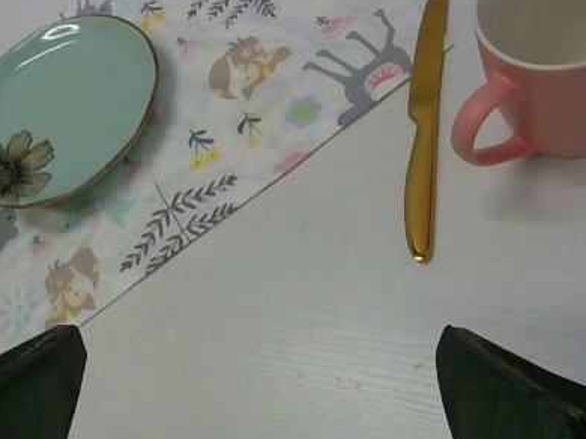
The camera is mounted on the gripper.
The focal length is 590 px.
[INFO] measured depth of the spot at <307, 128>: 42.6 centimetres.
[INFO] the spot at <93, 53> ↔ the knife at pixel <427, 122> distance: 32.4 centimetres.
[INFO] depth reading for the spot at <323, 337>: 35.7 centimetres.
